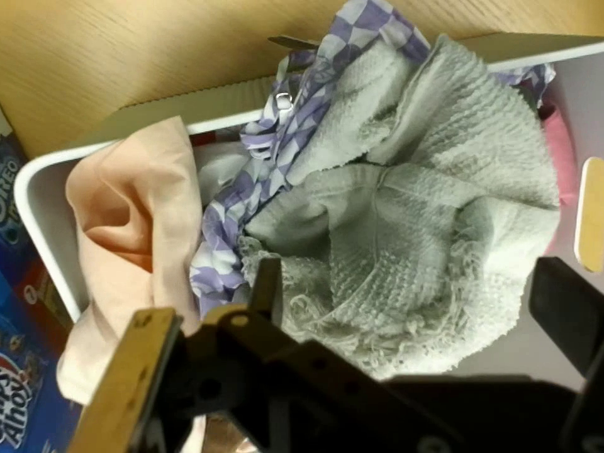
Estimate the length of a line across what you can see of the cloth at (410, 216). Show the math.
Actual span: about 11.7 cm
Edges: (343, 165), (520, 299)
Apparent span = sqrt((520 - 343)^2 + (299 - 165)^2) = 222 px
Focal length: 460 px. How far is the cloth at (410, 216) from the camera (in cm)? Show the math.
Distance = focal length * actual span / apparent span = 460 * 11.7 / 222 = 24.2 cm
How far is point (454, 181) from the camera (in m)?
0.22
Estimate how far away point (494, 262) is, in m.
0.23
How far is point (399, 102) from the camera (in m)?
0.23
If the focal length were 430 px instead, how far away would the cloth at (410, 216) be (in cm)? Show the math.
Distance = focal length * actual span / apparent span = 430 * 11.7 / 222 = 22.7 cm
